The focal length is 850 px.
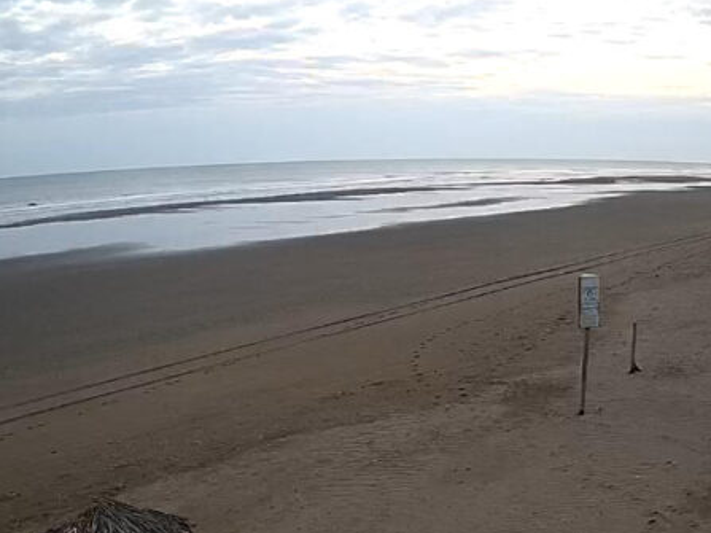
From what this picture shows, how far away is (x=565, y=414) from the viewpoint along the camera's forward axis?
10223 mm

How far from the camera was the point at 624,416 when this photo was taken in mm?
10056

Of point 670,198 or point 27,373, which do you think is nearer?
point 27,373

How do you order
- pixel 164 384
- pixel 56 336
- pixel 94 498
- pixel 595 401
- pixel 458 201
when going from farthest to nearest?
1. pixel 458 201
2. pixel 56 336
3. pixel 164 384
4. pixel 595 401
5. pixel 94 498

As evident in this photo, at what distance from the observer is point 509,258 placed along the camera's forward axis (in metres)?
25.4

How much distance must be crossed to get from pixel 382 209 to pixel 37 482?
36.8 metres

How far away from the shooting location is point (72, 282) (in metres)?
23.2

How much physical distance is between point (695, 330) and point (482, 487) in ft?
24.7

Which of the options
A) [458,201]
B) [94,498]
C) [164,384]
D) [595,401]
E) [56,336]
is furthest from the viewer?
[458,201]

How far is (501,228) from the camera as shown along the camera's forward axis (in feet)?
110

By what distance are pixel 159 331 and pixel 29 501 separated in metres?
8.18

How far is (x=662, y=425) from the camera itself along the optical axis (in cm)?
968

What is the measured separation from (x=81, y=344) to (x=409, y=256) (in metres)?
12.4

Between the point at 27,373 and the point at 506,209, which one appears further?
the point at 506,209

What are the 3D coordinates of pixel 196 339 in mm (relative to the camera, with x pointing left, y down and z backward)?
(3023, 1407, -16148)

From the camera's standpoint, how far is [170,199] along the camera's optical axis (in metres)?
63.4

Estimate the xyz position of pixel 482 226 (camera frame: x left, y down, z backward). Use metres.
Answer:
(-5.13, -1.56, -34.25)

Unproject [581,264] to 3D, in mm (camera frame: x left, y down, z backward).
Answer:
(-6311, -25, -23651)

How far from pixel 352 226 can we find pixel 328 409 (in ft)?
82.7

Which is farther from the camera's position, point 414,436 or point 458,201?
point 458,201

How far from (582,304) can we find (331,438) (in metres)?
3.30

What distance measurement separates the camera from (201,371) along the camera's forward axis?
45.2 ft

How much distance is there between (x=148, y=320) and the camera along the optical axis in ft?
58.8
